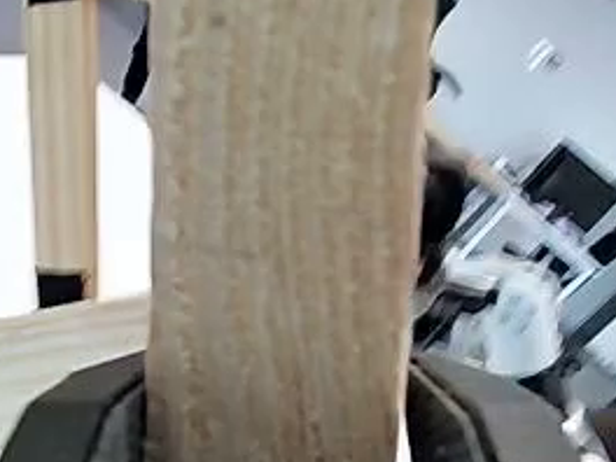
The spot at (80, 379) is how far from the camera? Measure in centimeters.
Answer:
7.9 cm
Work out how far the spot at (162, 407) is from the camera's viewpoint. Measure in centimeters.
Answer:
7.9 cm
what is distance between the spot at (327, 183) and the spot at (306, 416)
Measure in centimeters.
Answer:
2.7 cm
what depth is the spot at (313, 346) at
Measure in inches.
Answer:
3.1 in
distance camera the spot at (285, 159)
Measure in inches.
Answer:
3.3 in
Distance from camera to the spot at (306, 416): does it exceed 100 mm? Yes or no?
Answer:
no
